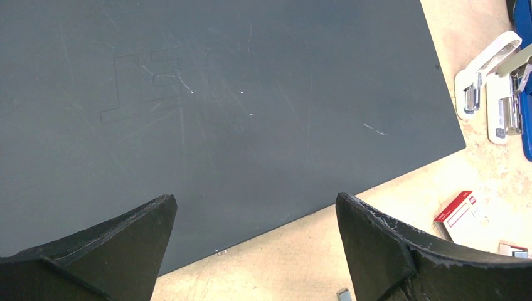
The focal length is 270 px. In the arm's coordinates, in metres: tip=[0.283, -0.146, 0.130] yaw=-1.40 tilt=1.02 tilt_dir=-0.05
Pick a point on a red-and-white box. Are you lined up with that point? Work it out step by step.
Red-and-white box: at (458, 221)
Where the gripper would land if lowered straight down: (230, 196)
Offset right in the picture: about 0.294 m
Offset up in the picture: about -0.031 m
Picture right, in the arm's axes = (cos(yaw), sin(yaw)) = (cos(-1.40), sin(-1.40)) = (0.170, -0.985)
Picture up, in the arm's axes = (-sin(yaw), cos(yaw)) = (0.985, 0.170)
Move = offset right * picture right + offset up * picture up = 0.294 * (0.170, -0.985) + (-0.031) * (0.985, 0.170) = (0.019, -0.295) m
Goal = tip + move = (0.283, -0.146) + (0.019, -0.295) = (0.302, -0.441) m
Distance to move = sqrt(0.019^2 + (-0.295)^2) = 0.296 m
Lined up (within 0.02 m)? 0.296 >= 0.02, so no
